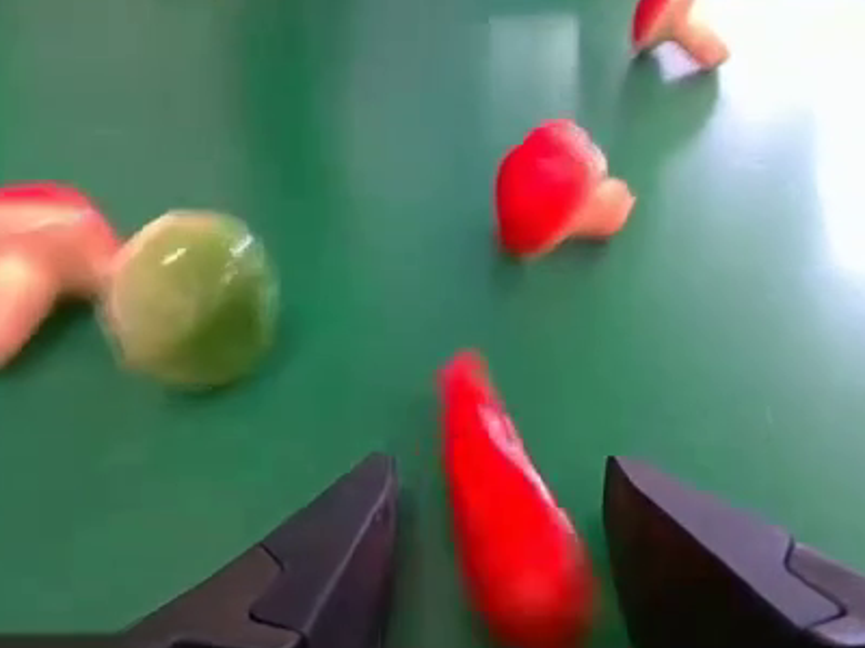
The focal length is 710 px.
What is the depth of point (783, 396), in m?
0.13
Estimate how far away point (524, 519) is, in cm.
9.4
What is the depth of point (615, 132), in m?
0.21
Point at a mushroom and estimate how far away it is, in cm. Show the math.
Location: (563, 201)
Endpoints: (500, 237), (604, 159)
Span in pixels = √((604 - 500)² + (237 - 159)²) = 130 px
Actual span ≈ 2.9 cm
Distance = focal length · actual span / span in pixels = 710 · 2.9 / 130 = 15.8 cm
